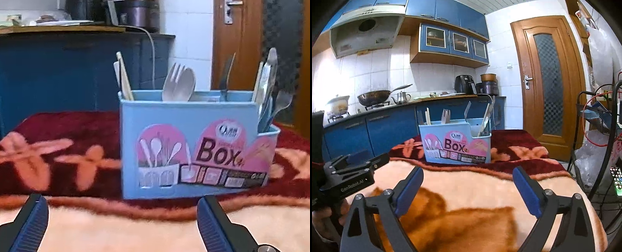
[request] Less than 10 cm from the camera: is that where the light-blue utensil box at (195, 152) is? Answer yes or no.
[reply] no
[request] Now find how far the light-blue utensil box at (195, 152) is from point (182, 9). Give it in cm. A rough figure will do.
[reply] 153 cm
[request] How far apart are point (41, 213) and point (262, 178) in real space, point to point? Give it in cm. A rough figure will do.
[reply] 28 cm
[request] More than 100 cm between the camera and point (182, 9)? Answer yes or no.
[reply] yes
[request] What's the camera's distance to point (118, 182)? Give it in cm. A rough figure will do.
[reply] 31 cm
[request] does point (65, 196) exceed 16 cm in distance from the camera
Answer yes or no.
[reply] yes
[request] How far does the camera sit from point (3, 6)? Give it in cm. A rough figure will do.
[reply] 106 cm
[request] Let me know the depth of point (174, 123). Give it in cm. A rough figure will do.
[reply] 26 cm
